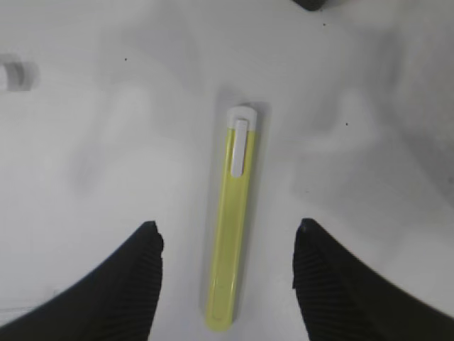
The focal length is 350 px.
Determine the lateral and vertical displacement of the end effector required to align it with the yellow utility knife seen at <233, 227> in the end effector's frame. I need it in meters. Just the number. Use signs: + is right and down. [0.005, 0.038]
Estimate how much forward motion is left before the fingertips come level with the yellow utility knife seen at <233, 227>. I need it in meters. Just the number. 0.054
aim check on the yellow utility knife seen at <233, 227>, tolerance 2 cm No.
